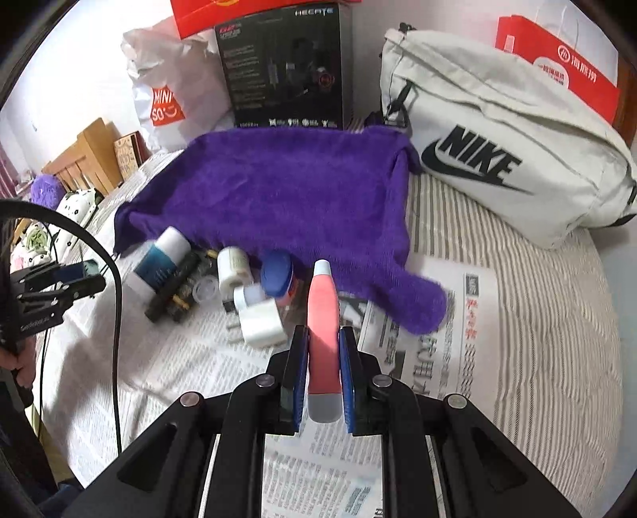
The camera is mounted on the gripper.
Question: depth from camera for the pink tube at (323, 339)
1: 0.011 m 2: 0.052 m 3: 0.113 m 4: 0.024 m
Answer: 3

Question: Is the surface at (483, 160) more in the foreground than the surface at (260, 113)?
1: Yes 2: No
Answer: 1

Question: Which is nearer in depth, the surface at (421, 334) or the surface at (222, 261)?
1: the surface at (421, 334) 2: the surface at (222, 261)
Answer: 1

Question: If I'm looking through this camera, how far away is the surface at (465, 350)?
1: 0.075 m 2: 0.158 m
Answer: 2

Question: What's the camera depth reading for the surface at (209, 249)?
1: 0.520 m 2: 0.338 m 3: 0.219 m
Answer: 3

